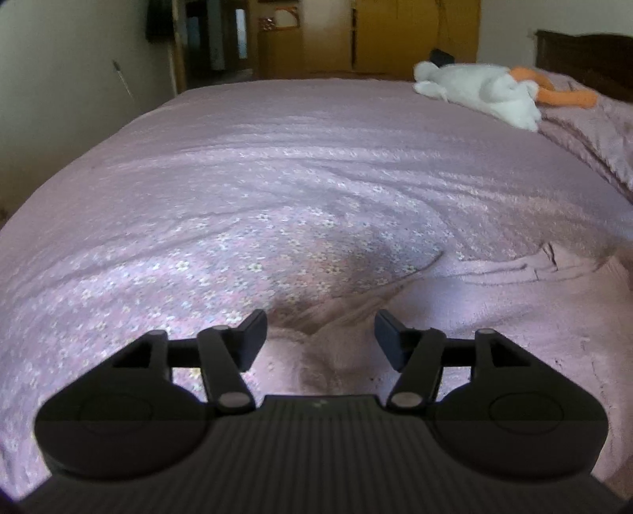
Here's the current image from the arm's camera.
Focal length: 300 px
Question: depth of the surface at 338,498
In cm, please.
Answer: 3.4 cm

Question: Where in the image can you see a pink garment?
Answer: 494,316

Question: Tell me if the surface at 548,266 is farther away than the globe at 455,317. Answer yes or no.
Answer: can't see any globe

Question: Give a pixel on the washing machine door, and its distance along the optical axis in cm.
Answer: no washing machine door in this image

Question: the lilac floral bedspread at 245,178 or the surface at 295,53 nearer to camera
Answer: the lilac floral bedspread at 245,178

